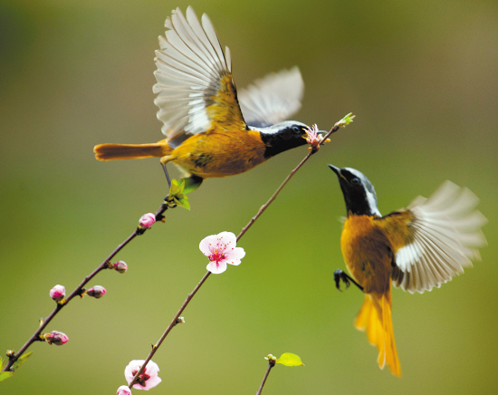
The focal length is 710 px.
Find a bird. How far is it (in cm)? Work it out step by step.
Location: (213, 108)
Opposite edges: (155, 84), (301, 144)
Size in the image = sqrt((301 - 155)^2 + (144 - 84)^2) = 158 px
Real size: about 10.2 cm
Distance = focal length * real size / size in the image = 710 * 10.2 / 158 = 45.8 cm
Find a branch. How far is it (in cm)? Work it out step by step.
Location: (242, 233)
Opposite edges: (130, 388), (350, 113)
Size in the image = sqrt((350 - 130)^2 + (388 - 113)^2) = 352 px
Real size: about 19.6 cm
Distance = focal length * real size / size in the image = 710 * 19.6 / 352 = 39.5 cm
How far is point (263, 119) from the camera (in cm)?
60.1
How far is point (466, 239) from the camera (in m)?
0.42
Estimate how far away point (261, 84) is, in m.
0.61
